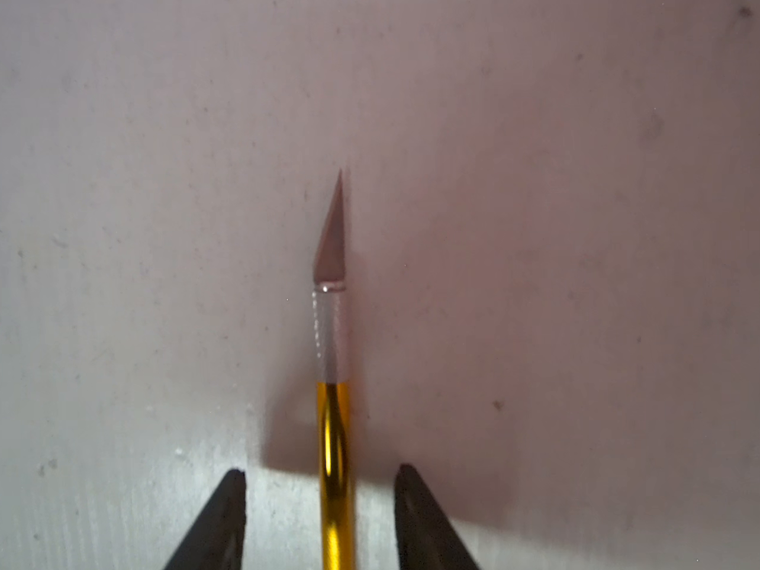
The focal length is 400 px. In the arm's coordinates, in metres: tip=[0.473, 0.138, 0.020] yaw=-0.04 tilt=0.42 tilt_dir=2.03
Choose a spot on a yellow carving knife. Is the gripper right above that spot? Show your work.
Yellow carving knife: at (334, 400)
Where the gripper would land: (328, 482)
Gap right in the picture ≈ 0.001 m
Gap up in the picture ≈ 0.019 m
Picture right, in the arm's axes = (cos(yaw), sin(yaw)) = (cos(-0.04), sin(-0.04)) = (0.999, -0.040)
Picture up, in the arm's axes = (-sin(yaw), cos(yaw)) = (0.040, 0.999)
Move = gap right * picture right + gap up * picture up = 0.001 * (0.999, -0.040) + 0.019 * (0.040, 0.999) = (0.002, 0.019) m
Target = tip + move = (0.473, 0.138) + (0.002, 0.019) = (0.475, 0.157) m
Distance to move = sqrt(0.002^2 + 0.019^2) = 0.019 m
Lined up (within 0.02 m)? 0.019 < 0.02, so yes
